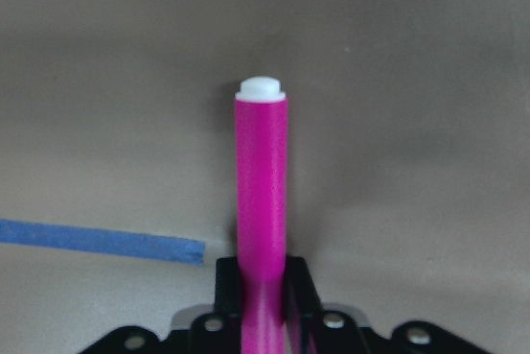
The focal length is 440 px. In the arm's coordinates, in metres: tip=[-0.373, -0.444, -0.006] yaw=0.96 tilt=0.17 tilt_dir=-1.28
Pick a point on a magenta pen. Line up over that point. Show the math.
Magenta pen: at (260, 105)
Going straight down, the gripper lands at: (260, 285)
Gap right in the image ~ 0.001 m
Gap up in the image ~ 0.069 m
Image right, in the arm's axes = (cos(yaw), sin(yaw)) = (cos(0.96), sin(0.96)) = (0.574, 0.819)
Image up, in the arm's axes = (-sin(yaw), cos(yaw)) = (-0.819, 0.574)
Move = gap right * image right + gap up * image up = 0.001 * (0.574, 0.819) + 0.069 * (-0.819, 0.574) = (-0.056, 0.040) m
Goal = tip + move = (-0.373, -0.444) + (-0.056, 0.040) = (-0.429, -0.404) m
Length of the move = sqrt((-0.056)**2 + 0.040**2) = 0.069 m
Lined up before the move (within 0.02 m)? 0.069 >= 0.02, so no
